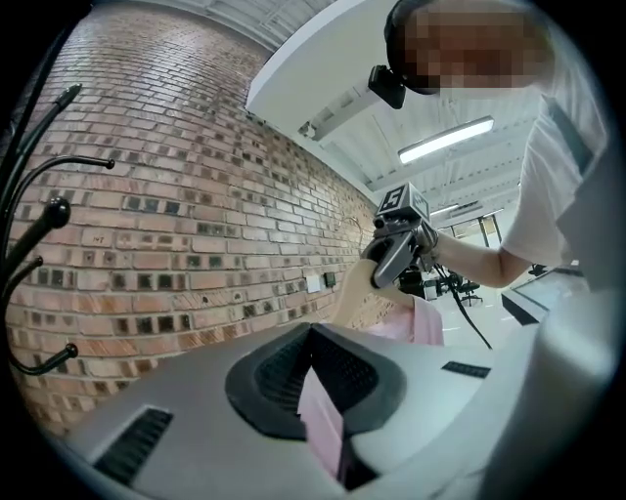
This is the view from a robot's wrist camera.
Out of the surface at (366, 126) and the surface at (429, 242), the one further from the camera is the surface at (366, 126).
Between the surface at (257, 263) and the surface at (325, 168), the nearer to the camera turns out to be the surface at (257, 263).
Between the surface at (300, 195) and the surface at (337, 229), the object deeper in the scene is the surface at (337, 229).
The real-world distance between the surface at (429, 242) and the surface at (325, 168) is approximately 53 inches.
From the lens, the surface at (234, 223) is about 22 inches away.
